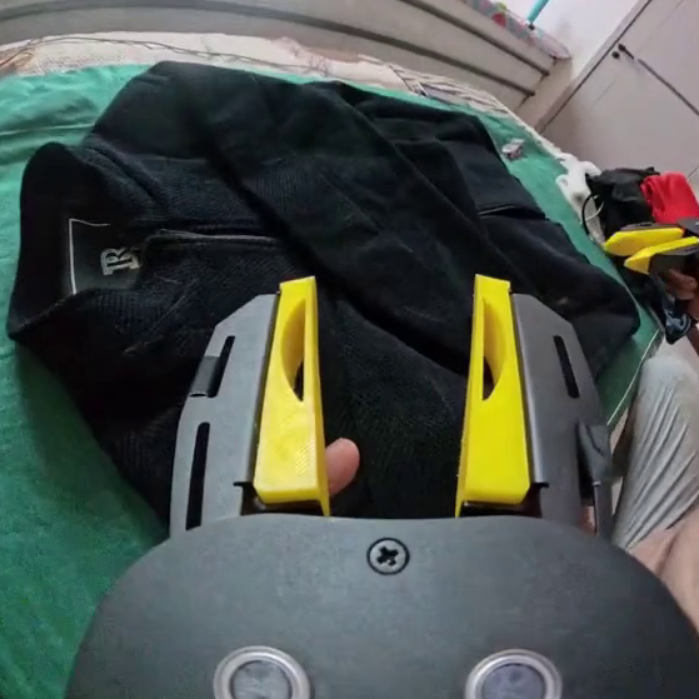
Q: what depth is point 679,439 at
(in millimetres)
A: Estimated at 401 millimetres.
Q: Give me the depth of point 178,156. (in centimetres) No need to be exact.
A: It's 31 centimetres away.
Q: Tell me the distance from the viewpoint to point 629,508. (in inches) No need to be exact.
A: Somewhere near 17 inches.
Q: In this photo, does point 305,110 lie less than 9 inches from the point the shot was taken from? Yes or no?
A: no
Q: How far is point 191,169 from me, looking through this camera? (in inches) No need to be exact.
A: About 12 inches.
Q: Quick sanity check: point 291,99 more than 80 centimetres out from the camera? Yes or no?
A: no
